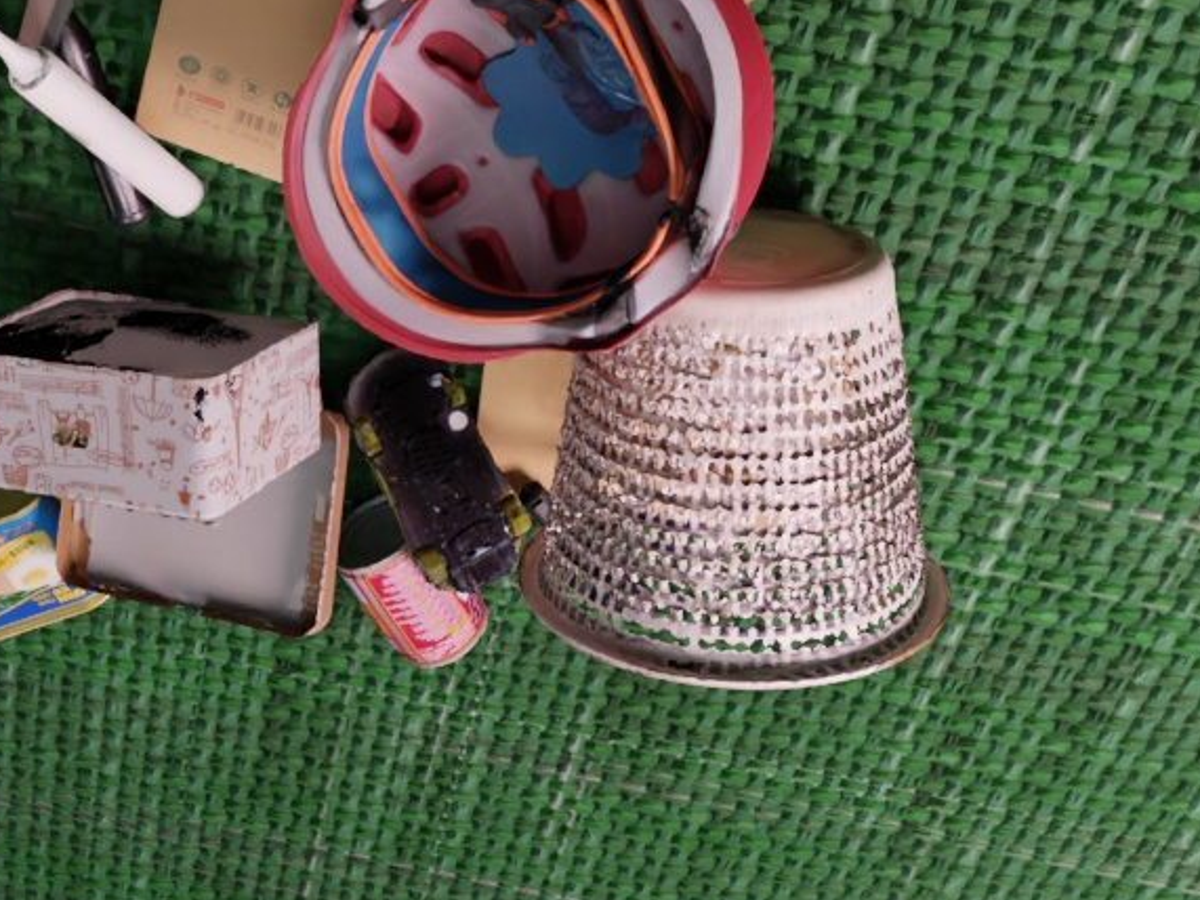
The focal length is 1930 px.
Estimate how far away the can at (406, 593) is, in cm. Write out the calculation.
Opposite edges: (344, 516), (473, 646)
Real size across the line of sight ≈ 11.2 cm
Apparent size = √((473 − 344)² + (646 − 516)²) = 183 px
Distance = focal length × real size ÷ apparent size = 1930 × 11.2 ÷ 183 = 118.1 cm
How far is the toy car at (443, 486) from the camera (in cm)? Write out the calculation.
Opposite edges: (359, 371), (512, 570)
Real size across the line of sight ≈ 14.6 cm
Apparent size = √((512 − 359)² + (570 − 371)²) = 251 px
Distance = focal length × real size ÷ apparent size = 1930 × 14.6 ÷ 251 = 112.3 cm
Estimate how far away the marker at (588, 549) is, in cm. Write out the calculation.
Opposite edges: (594, 483), (594, 618)
Real size across the line of sight ≈ 8.2 cm
Apparent size = 618 − 483 = 135 px
Distance = focal length × real size ÷ apparent size = 1930 × 8.2 ÷ 135 = 117.2 cm
